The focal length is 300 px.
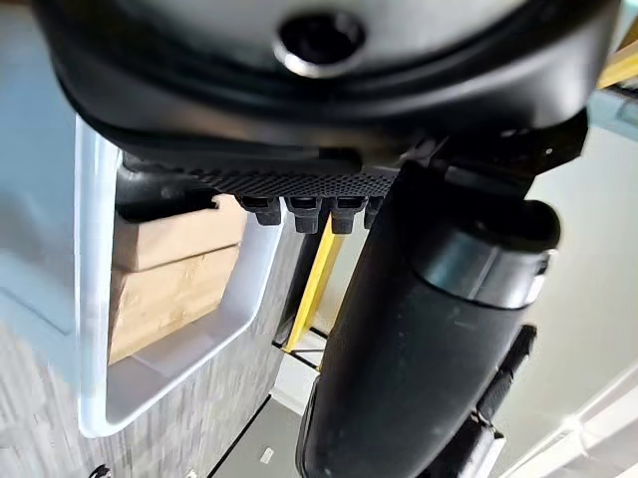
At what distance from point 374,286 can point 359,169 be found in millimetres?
25

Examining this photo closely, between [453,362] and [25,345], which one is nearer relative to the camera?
[453,362]

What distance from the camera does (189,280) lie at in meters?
0.600

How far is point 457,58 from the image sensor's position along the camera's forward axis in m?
0.043

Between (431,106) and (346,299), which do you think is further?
(346,299)

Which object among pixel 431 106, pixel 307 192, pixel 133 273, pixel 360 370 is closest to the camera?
pixel 431 106

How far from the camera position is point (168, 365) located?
21.54 inches

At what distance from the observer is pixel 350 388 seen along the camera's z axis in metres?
0.073

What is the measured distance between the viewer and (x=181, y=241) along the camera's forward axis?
0.526 meters

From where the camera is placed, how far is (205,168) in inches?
2.62

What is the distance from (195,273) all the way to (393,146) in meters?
0.619

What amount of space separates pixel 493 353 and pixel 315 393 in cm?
5.7

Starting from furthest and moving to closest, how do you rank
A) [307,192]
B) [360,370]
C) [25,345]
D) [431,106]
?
1. [25,345]
2. [307,192]
3. [360,370]
4. [431,106]

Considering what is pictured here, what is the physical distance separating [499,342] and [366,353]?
27 millimetres

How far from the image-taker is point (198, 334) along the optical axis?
62.3 centimetres

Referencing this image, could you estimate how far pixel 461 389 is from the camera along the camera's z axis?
64 mm

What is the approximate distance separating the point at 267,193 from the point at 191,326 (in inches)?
24.30

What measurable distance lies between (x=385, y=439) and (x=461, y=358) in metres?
0.031

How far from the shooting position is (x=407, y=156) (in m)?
0.059

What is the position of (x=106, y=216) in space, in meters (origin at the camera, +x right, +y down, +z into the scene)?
(-0.228, -0.041, 0.307)

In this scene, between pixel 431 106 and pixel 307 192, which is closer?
pixel 431 106

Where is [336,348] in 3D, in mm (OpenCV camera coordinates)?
(2, 23, 76)

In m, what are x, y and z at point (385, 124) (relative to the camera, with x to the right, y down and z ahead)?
(0.010, -0.023, 0.051)
